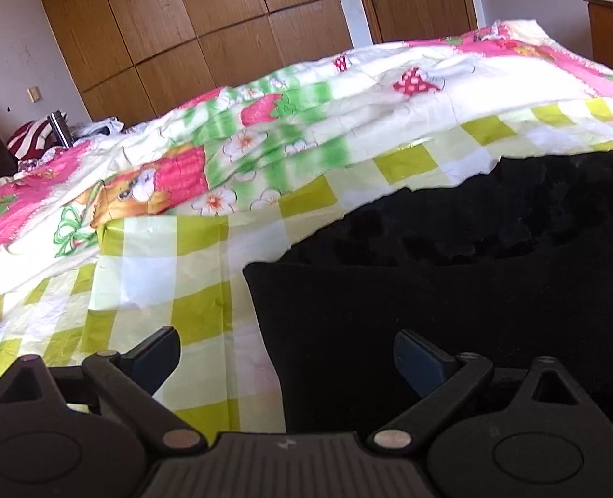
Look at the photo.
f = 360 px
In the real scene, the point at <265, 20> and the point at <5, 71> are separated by 142cm, point to point.
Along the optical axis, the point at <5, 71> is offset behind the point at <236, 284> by 82cm.
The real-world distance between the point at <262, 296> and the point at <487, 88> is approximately 38cm.
